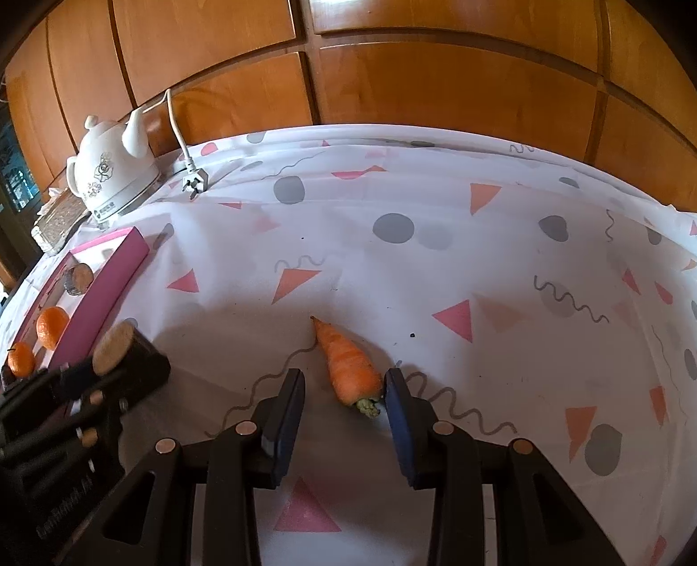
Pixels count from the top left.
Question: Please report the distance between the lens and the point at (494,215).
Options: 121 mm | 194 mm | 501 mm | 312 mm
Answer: 194 mm

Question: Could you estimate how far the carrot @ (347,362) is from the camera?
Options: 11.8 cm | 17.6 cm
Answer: 11.8 cm

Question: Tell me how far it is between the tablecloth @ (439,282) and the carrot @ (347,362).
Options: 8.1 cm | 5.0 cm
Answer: 8.1 cm

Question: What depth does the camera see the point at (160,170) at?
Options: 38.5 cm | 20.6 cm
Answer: 38.5 cm

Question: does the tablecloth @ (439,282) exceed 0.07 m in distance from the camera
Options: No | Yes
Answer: Yes

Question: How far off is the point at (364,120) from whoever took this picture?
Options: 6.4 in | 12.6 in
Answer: 12.6 in

